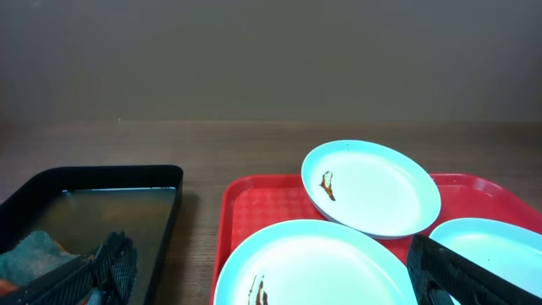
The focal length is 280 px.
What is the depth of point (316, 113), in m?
0.621
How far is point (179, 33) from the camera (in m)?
0.508
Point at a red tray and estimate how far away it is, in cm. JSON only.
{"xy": [266, 198], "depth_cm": 37.7}
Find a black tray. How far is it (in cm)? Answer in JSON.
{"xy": [78, 202], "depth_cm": 35.3}
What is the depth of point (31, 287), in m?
0.061
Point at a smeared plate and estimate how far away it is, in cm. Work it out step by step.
Position in the image: (317, 263)
Edges: (226, 262), (400, 262)
Size in the image = 400 - 226 = 174 px
Physical size ~ 17.0 cm
Depth = focal length * physical size / size in the image = 280 * 17.0 / 174 = 27.4 cm
